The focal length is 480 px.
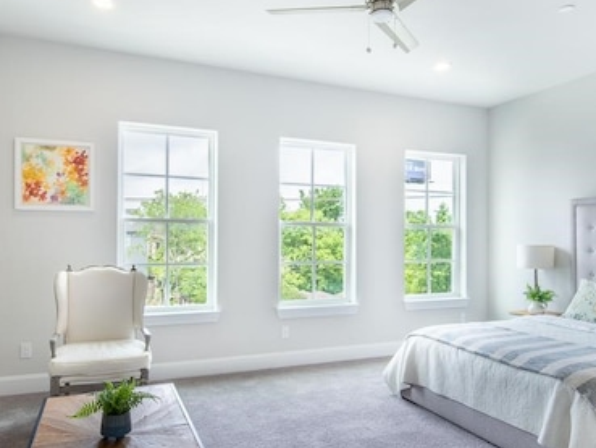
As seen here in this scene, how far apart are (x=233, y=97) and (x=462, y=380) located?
124 inches

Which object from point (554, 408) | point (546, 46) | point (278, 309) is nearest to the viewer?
point (554, 408)

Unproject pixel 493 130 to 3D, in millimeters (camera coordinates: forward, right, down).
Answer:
(5793, 2335, -1115)

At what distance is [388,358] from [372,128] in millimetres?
2450

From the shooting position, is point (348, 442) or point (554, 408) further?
point (348, 442)

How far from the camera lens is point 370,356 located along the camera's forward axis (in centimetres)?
507

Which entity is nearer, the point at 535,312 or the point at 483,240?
the point at 535,312

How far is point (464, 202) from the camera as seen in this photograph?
578 cm

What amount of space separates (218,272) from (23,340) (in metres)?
1.66

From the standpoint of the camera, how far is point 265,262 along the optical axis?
4.67 metres

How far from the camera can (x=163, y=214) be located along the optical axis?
440 cm

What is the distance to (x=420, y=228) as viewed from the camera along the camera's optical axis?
5.54 meters

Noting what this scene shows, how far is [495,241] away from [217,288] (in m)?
3.35

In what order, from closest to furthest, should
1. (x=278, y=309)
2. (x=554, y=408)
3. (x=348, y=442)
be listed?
(x=554, y=408), (x=348, y=442), (x=278, y=309)

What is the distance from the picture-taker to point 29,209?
3.88 meters

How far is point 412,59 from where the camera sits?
168 inches

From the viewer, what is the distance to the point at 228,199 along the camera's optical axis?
4.55 metres

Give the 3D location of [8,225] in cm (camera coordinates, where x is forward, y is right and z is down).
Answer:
(383, -229, 2)

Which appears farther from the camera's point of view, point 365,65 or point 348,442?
point 365,65

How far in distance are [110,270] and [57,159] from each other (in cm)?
105

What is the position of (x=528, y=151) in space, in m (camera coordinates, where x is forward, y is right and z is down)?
(5.30, 2.52, -0.79)

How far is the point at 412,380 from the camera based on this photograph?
3.60 meters

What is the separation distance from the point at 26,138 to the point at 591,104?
16.5 feet
